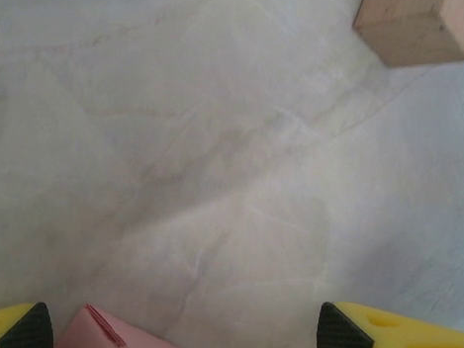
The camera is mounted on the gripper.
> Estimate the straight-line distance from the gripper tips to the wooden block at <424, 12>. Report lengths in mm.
123 millimeters.
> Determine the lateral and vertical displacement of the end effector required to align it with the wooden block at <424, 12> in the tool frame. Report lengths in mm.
Right: 79 millimeters, then up: 65 millimeters.
